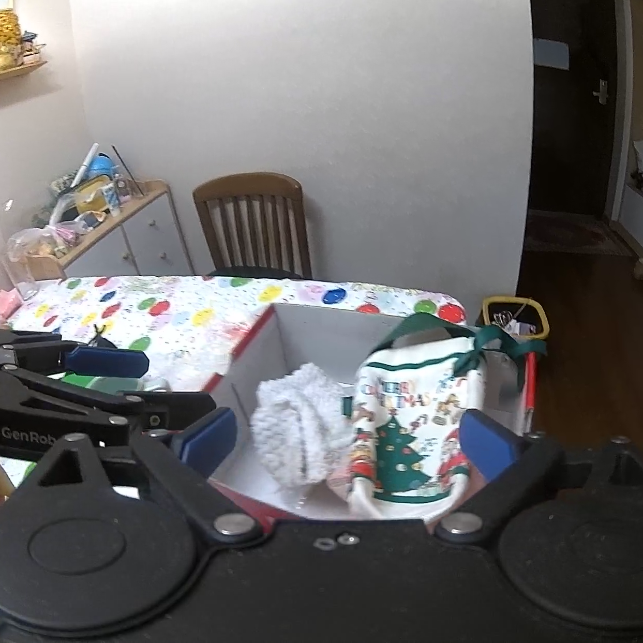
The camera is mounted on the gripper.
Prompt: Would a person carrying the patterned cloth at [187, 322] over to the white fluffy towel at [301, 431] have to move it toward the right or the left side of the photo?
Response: right

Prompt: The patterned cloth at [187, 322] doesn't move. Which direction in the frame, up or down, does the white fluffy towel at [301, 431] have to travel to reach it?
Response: up

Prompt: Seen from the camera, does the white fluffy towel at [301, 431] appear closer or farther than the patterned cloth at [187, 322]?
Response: closer

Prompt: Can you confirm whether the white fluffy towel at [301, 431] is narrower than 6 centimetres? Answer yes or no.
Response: No

